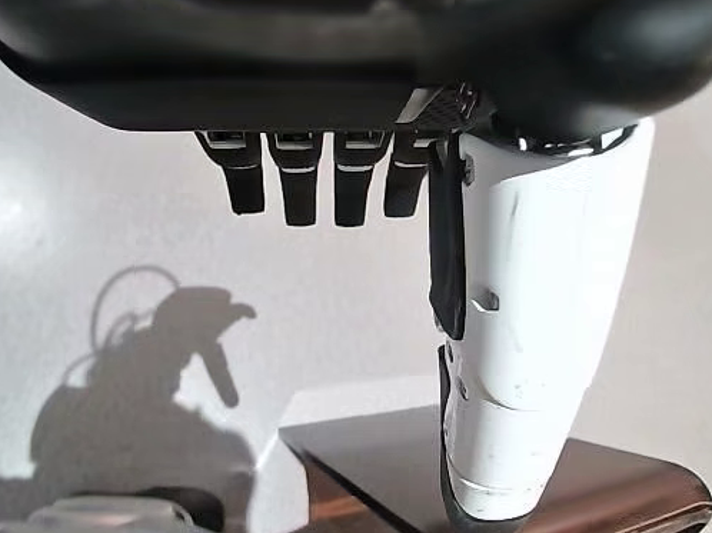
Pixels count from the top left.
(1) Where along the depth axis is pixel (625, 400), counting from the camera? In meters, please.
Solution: 0.811 meters.
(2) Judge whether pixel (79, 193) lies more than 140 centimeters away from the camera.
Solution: No.
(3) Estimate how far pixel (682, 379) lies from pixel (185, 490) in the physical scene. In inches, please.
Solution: 33.5 inches.
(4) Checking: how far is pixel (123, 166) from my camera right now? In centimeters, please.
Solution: 60.8 centimeters.
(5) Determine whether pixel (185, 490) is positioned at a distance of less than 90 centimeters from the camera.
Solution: Yes.
